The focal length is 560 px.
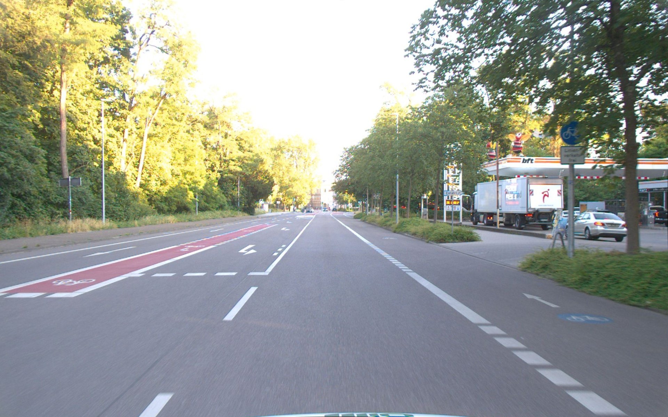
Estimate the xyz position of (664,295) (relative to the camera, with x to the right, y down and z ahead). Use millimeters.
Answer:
(5196, 1375, 8985)

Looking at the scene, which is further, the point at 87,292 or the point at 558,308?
the point at 87,292

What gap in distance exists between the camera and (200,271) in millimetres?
13613

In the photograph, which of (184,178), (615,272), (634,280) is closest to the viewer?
(634,280)

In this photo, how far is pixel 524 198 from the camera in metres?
41.2

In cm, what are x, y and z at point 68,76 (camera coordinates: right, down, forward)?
(-1764, -798, 3658)

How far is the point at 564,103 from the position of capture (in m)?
11.7

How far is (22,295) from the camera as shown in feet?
32.8

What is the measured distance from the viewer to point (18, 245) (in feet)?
78.3

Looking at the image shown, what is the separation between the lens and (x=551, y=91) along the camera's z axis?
463 inches

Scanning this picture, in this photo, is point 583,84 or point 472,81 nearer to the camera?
point 583,84

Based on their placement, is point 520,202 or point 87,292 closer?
point 87,292

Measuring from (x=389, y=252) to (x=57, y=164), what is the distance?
28454mm

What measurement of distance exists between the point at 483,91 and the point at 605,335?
7713 millimetres

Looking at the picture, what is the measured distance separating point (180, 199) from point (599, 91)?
5361 centimetres

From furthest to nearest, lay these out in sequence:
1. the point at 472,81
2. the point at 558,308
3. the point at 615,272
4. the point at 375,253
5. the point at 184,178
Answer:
the point at 184,178
the point at 375,253
the point at 472,81
the point at 615,272
the point at 558,308

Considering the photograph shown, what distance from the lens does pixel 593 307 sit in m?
9.07

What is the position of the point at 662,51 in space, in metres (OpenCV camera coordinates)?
(5.62, -2.54, 9.78)

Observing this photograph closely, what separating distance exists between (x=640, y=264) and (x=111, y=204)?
39633 millimetres

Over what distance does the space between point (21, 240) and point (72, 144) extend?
1526 centimetres

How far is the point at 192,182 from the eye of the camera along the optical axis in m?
62.9

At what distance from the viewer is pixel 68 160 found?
123ft

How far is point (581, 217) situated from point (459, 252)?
1414 centimetres
